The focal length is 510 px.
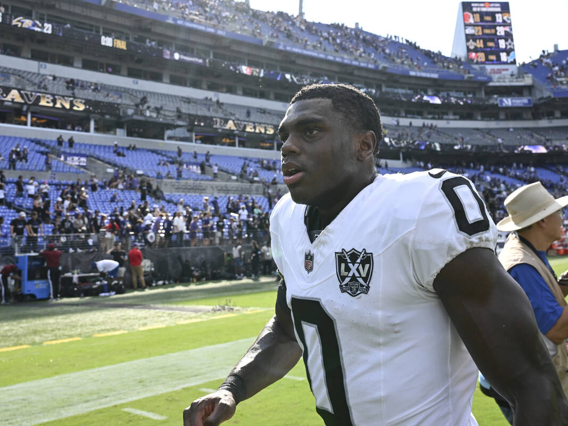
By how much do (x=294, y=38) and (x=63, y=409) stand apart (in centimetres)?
5361

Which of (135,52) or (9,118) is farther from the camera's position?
(135,52)

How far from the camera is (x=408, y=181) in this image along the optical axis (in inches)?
59.7

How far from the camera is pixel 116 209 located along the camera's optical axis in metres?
19.8

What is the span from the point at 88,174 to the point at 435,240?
28081 mm

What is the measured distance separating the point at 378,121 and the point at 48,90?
37.7m

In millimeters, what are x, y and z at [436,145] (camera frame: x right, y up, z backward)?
(16326, 7219, -54852)

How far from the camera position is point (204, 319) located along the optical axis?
10.4 metres

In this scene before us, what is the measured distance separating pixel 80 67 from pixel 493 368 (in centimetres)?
4434

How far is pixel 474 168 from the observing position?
183ft

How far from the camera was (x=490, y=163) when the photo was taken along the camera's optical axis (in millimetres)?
59051

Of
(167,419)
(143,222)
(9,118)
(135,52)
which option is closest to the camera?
(167,419)

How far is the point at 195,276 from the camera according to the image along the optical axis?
754 inches

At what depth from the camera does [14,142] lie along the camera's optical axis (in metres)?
29.8

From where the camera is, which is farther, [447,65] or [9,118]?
[447,65]

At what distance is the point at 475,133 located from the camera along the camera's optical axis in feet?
196

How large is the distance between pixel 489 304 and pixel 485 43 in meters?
72.4

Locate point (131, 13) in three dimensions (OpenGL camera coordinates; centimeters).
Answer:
(-1261, 1652, -4288)

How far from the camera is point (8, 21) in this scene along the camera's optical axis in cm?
3502

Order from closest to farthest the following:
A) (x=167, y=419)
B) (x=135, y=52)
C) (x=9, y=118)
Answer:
(x=167, y=419)
(x=9, y=118)
(x=135, y=52)

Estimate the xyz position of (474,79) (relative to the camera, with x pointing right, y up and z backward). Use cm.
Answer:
(2302, 1610, -6169)

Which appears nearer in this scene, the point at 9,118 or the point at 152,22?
the point at 9,118

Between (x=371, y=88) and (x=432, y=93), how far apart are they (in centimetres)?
821
